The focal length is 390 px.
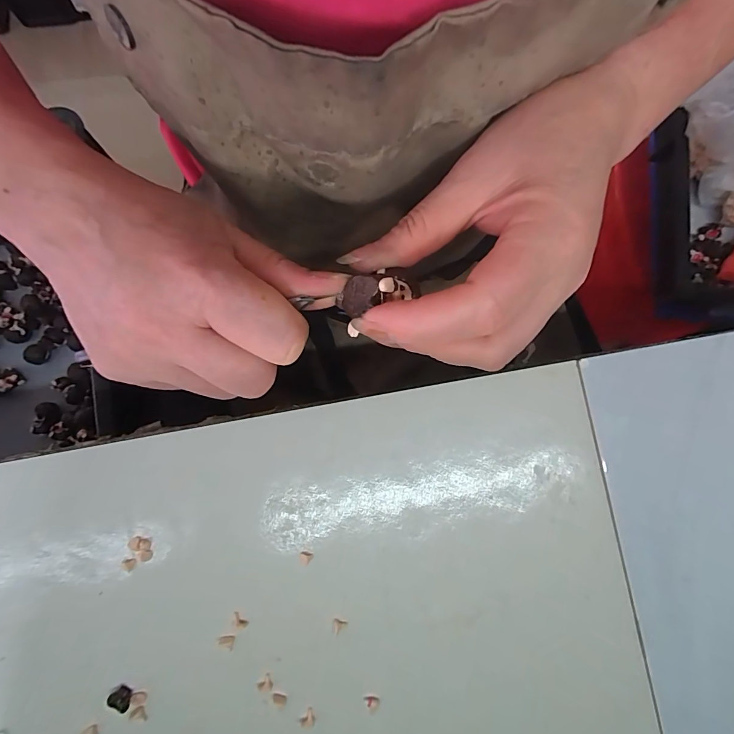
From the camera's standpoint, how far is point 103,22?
0.146m

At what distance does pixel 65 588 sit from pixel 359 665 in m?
0.164

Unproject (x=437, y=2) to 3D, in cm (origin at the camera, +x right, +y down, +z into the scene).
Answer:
(2.4, -12.3, 13.3)

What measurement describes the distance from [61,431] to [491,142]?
565 mm

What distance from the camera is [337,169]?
172 mm

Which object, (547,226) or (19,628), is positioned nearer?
(547,226)

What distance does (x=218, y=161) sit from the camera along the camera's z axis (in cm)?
17.3

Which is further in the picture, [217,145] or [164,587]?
[164,587]

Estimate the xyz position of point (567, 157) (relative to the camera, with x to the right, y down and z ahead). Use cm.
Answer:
(7.1, -7.4, 13.9)

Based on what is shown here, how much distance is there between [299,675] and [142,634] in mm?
87

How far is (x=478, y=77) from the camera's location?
0.470 feet

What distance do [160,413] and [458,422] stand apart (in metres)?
0.333

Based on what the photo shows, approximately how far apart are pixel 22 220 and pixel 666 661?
381 mm

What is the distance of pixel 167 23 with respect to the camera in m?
0.127

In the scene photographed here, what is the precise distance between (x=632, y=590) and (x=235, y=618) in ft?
0.729

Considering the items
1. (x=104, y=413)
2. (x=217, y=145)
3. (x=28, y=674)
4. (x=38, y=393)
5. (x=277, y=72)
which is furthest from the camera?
(x=38, y=393)

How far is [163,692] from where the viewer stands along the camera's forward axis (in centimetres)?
20.8

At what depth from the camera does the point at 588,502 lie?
0.746 ft

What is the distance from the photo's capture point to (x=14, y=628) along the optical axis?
0.209 meters

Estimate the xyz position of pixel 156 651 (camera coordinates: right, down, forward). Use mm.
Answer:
(-113, 152, 210)

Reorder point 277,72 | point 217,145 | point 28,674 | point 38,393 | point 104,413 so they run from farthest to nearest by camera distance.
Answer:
point 38,393
point 104,413
point 28,674
point 217,145
point 277,72

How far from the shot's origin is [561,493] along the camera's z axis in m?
0.226

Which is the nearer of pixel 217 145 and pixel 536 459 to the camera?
pixel 217 145
